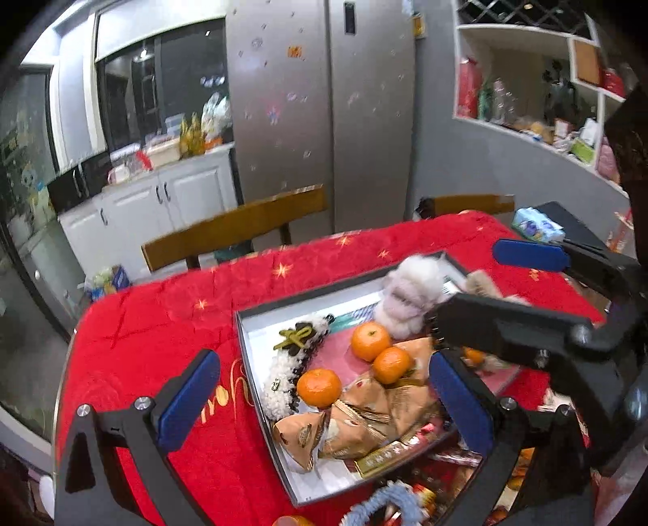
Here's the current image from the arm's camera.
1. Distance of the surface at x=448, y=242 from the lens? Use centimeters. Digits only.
44.0
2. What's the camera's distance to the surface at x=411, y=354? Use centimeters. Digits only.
22.3
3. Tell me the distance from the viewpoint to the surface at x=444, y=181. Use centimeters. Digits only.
109.3
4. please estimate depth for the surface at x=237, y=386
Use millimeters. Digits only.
231
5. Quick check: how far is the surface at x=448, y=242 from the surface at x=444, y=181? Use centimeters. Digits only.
86.3
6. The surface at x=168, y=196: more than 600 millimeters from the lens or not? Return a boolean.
True
